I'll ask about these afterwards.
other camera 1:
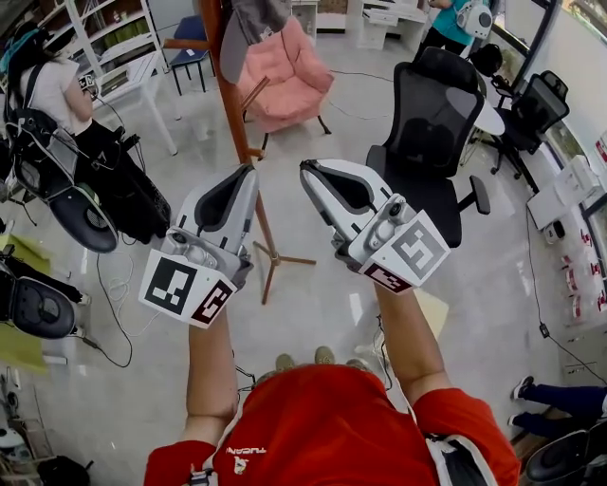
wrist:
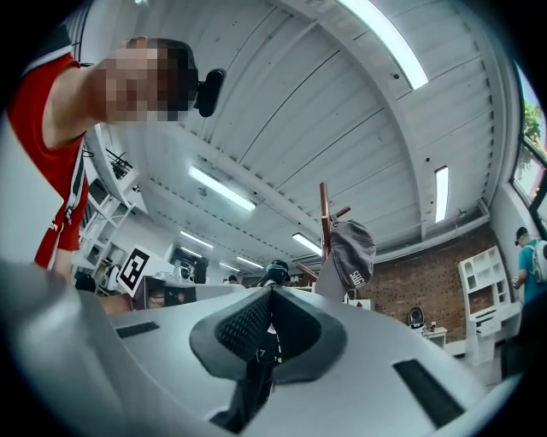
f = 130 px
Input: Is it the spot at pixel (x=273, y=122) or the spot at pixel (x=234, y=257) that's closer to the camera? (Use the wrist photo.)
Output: the spot at pixel (x=273, y=122)
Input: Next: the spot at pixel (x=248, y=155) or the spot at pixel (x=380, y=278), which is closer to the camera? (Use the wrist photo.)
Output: the spot at pixel (x=248, y=155)
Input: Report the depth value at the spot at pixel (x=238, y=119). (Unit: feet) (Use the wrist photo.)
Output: 4.2 ft
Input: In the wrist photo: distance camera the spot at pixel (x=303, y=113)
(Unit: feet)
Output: 3.7 ft
